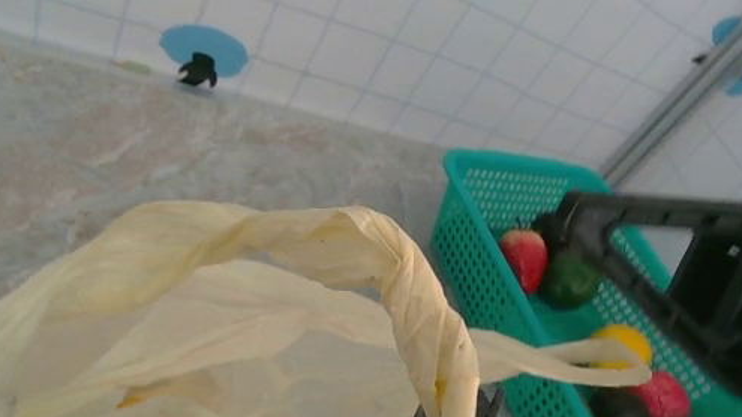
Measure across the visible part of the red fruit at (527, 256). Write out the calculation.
Physical span ~ 6.7 cm
Edge pixels: (514, 230), (541, 282)
Span in the image = sqrt((541 - 514)**2 + (282 - 230)**2) = 59 px
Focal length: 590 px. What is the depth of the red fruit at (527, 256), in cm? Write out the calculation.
Distance = focal length * physical span / span in the image = 590 * 6.7 / 59 = 67.0 cm
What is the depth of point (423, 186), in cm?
73.0
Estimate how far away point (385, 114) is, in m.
0.776
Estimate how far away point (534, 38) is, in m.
0.742
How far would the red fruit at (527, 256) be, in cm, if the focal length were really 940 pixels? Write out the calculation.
Distance = focal length * physical span / span in the image = 940 * 6.7 / 59 = 106.7 cm
